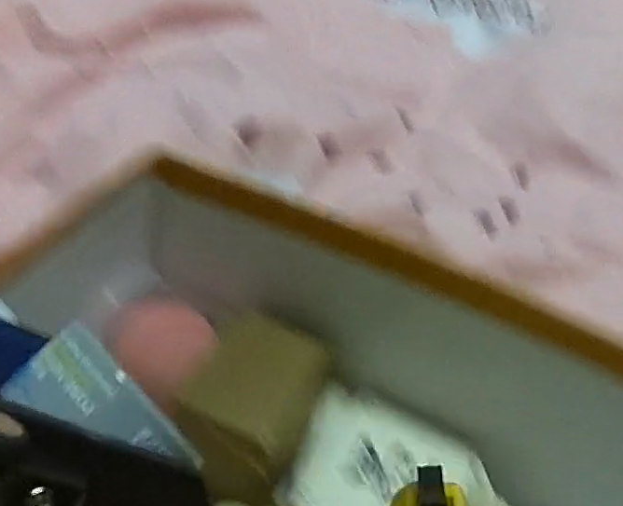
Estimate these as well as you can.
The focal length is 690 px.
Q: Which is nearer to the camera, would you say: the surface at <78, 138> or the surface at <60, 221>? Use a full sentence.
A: Between the surface at <60, 221> and the surface at <78, 138>, the nearer to the camera turns out to be the surface at <60, 221>.
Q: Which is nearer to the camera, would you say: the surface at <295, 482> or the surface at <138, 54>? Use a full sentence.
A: Between the surface at <138, 54> and the surface at <295, 482>, the nearer to the camera turns out to be the surface at <295, 482>.
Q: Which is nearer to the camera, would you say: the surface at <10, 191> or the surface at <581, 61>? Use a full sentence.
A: Between the surface at <581, 61> and the surface at <10, 191>, the nearer to the camera turns out to be the surface at <10, 191>.
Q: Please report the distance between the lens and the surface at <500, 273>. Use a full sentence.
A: From where the picture was taken, the surface at <500, 273> is about 325 millimetres away.
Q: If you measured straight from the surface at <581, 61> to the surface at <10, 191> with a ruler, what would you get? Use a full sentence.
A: The direct distance between the surface at <581, 61> and the surface at <10, 191> works out to 398 millimetres.
